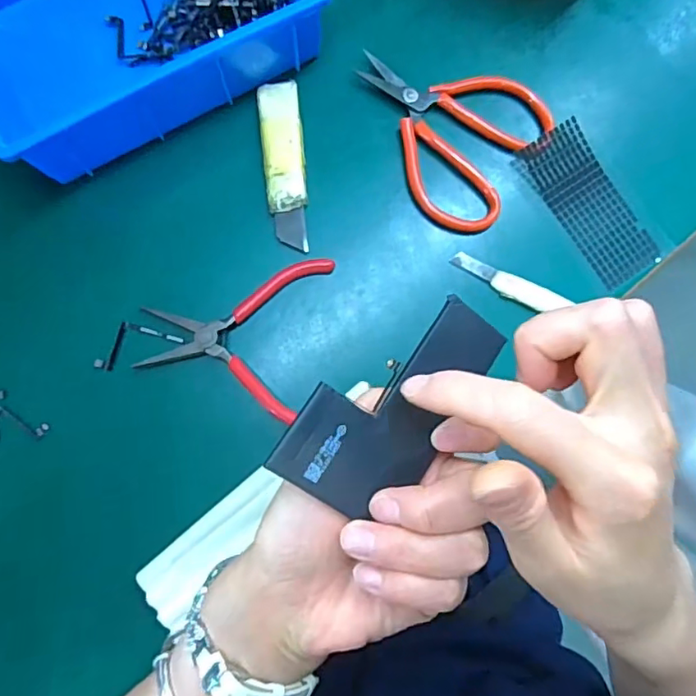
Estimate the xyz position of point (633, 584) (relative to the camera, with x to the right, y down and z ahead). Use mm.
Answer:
(99, 81, 200)

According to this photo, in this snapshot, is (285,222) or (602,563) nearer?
(602,563)

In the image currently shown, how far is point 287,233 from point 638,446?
228 mm

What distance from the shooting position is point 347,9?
1.175 feet

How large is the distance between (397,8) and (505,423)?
0.300 m

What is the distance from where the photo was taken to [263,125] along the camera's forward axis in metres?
0.344

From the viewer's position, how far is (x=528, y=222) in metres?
0.353

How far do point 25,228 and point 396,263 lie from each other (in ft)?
0.753

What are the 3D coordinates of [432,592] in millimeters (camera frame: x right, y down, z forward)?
(31, 89, 214)

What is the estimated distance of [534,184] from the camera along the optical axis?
35.2 centimetres

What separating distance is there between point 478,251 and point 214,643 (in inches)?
9.89

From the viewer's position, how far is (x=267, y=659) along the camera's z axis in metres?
0.248

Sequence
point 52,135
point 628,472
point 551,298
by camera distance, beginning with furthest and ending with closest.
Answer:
1. point 551,298
2. point 52,135
3. point 628,472

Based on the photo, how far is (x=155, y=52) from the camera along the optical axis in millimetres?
345

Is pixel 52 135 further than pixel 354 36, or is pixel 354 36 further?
pixel 354 36

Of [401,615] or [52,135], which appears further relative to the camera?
[52,135]

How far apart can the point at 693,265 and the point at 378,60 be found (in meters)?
1.138

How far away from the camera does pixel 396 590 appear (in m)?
0.213

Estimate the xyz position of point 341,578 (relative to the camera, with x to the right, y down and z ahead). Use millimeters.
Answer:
(-2, 91, 233)

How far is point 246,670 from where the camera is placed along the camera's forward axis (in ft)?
0.818

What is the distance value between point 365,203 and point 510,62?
13.7 cm

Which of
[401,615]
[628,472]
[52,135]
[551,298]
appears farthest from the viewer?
[551,298]

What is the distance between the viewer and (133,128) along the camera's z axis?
0.328 m
